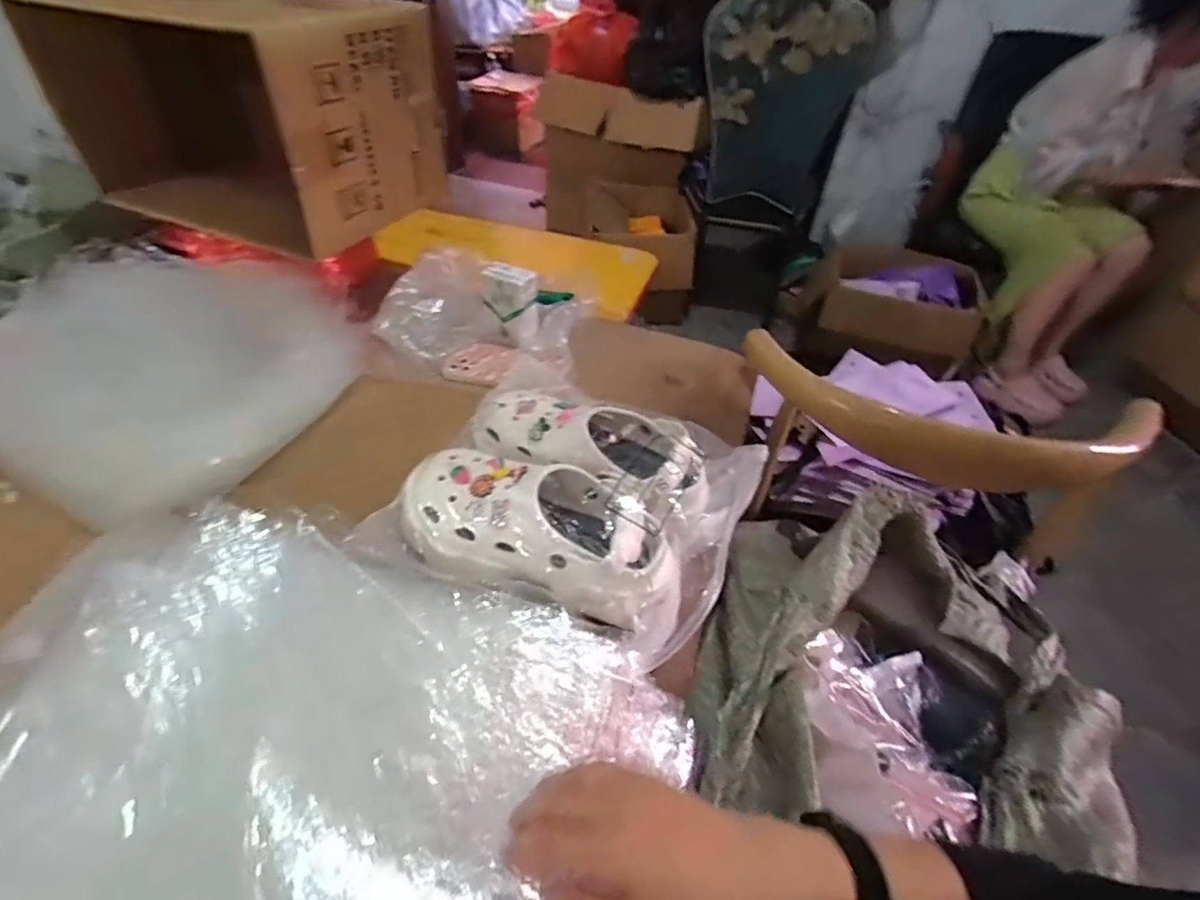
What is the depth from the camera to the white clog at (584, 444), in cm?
59.1
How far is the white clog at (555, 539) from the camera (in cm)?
51.9
